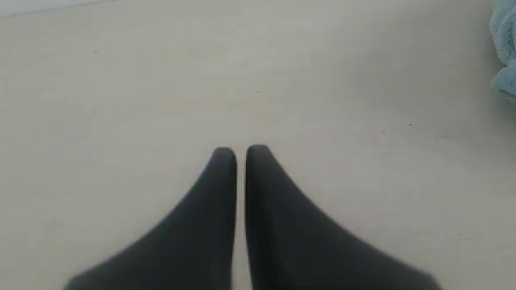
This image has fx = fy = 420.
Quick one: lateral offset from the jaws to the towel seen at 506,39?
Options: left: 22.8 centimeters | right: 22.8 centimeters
right: 22.8 centimeters
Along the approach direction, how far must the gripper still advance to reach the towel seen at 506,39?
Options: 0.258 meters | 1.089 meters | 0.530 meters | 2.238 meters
0.258 meters
